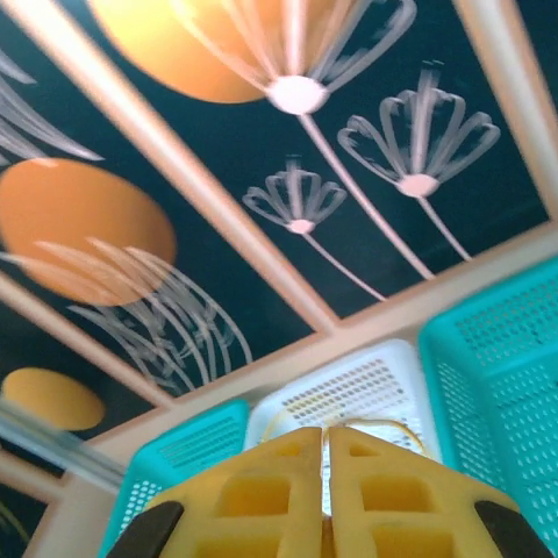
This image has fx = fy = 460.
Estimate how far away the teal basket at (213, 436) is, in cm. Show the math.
True span ≈ 27.0 cm
Edge pixels: (112, 510), (247, 406)
Span in the image = √((247 - 112)² + (510 - 406)²) = 170 px
Distance from the camera = focal length × true span / span in the image = 460 × 27.0 / 170 = 73.1 cm
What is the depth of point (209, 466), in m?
0.79
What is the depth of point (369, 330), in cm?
68.1
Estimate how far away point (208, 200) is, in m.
0.56
